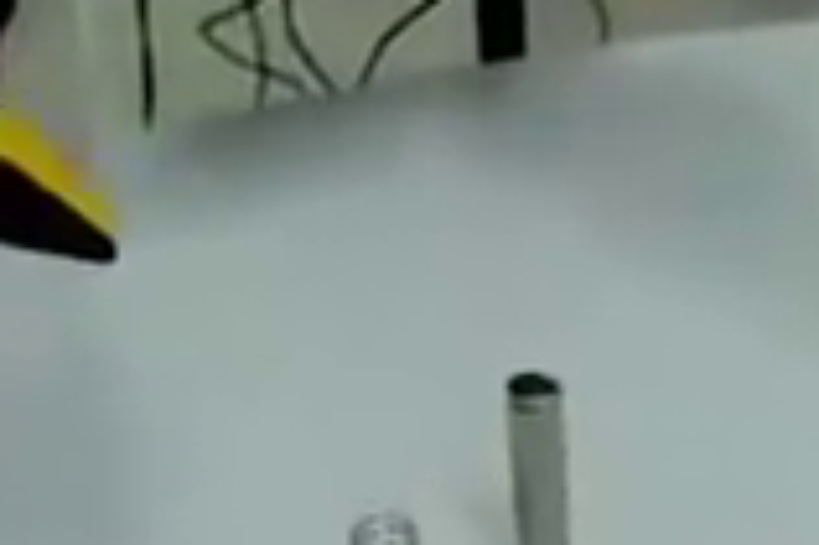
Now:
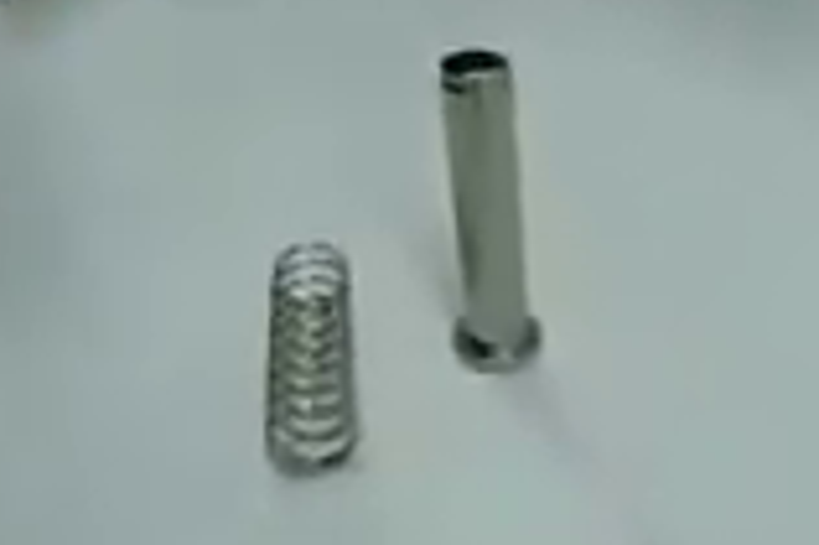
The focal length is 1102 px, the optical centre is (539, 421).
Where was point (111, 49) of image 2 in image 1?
[159, 284]
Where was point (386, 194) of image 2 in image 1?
[433, 453]
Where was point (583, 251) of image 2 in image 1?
[608, 510]
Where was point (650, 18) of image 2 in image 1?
[651, 267]
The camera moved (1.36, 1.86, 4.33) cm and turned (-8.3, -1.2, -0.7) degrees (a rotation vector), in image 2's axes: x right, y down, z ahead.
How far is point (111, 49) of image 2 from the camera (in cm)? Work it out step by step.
Same point in image 1: (159, 284)
Lens distortion: too large to triangulate
Depth by eye ≈ 34.8 cm
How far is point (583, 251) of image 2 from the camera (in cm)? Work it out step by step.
Same point in image 1: (608, 510)
Lens distortion: small
Corrected for the turn = (608, 510) rotated by (8.3, 1.2, 0.7) degrees = (631, 351)
Shift in y = 351 - 251 = 100 px
Pixels from centre = 351 - 421 = -70 px
Depth = (focal length · move down - pixels from centre · move ahead) / shift = (1102 · 1.86 - (-70) · 4.33) / 100 = (2049.72 - (-303.1)) / 100 = 2352.82 / 100 = 23.5 cm
